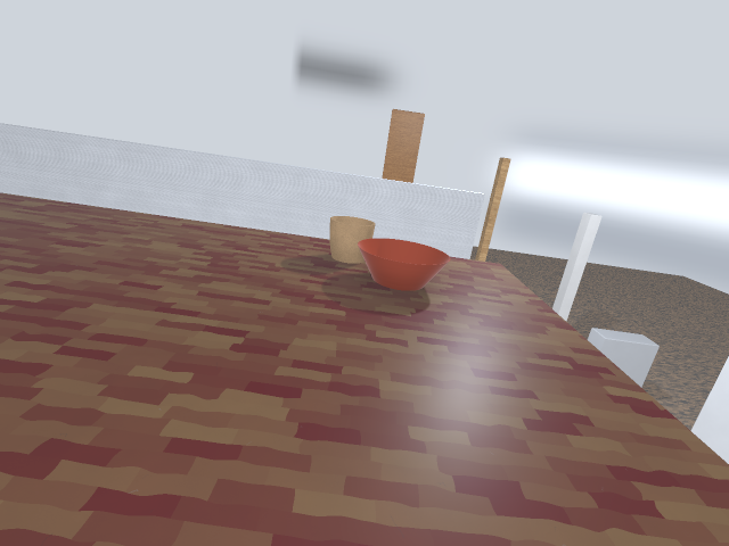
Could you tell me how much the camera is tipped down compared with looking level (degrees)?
18
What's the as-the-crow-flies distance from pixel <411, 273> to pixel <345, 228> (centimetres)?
17
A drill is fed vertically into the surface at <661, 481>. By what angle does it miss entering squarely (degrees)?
0
